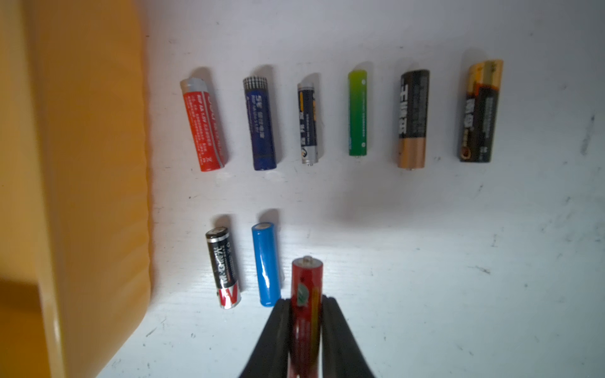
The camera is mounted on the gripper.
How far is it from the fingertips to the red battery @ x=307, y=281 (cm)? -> 2.2 centimeters
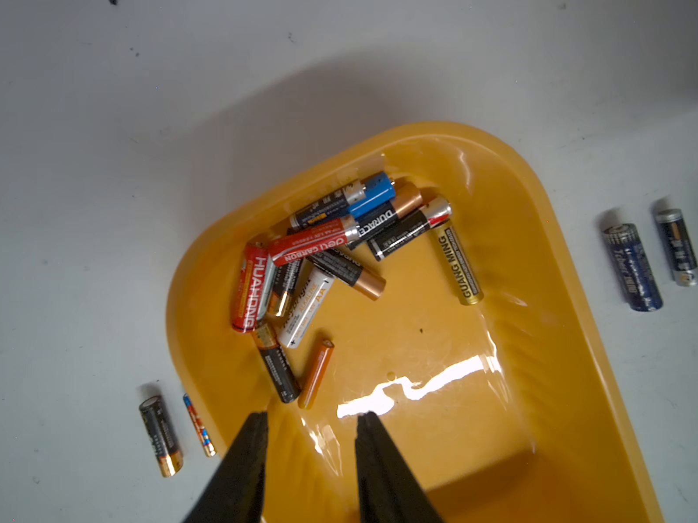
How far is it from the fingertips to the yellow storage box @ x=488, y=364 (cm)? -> 13.9 centimeters
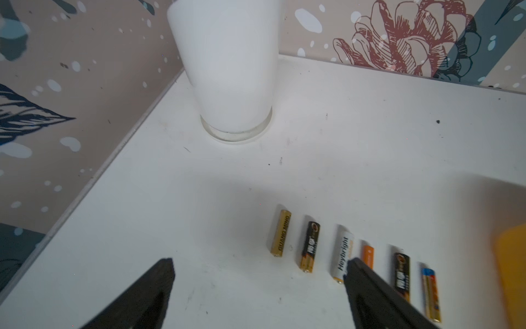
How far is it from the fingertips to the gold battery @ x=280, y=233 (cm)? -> 12.0 centimeters
